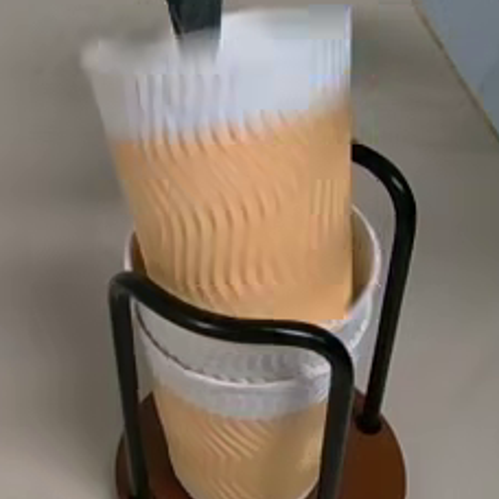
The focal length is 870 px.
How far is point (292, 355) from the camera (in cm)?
23.9
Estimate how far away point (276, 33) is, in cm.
20.5
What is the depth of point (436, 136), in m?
0.482
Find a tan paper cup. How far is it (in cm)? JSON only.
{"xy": [228, 128], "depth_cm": 20.7}
